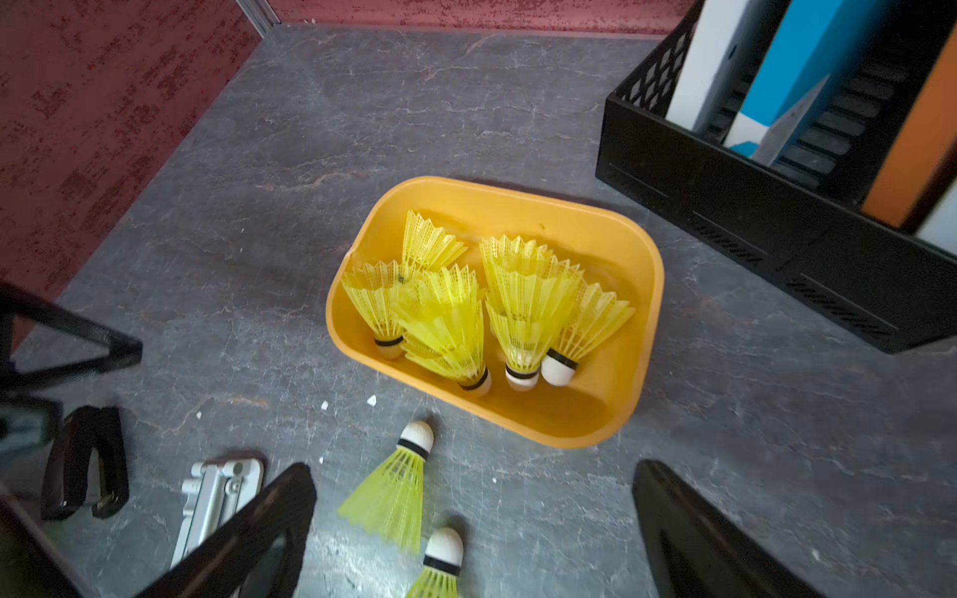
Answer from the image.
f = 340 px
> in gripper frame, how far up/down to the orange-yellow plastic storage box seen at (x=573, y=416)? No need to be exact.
It's 11 cm down in the gripper's frame.
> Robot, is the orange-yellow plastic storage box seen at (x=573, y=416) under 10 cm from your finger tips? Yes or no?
no
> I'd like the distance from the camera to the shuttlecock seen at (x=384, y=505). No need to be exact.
That's 23 cm.
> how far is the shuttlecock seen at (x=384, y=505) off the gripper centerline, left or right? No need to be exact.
For the shuttlecock seen at (x=384, y=505): 6 cm left.
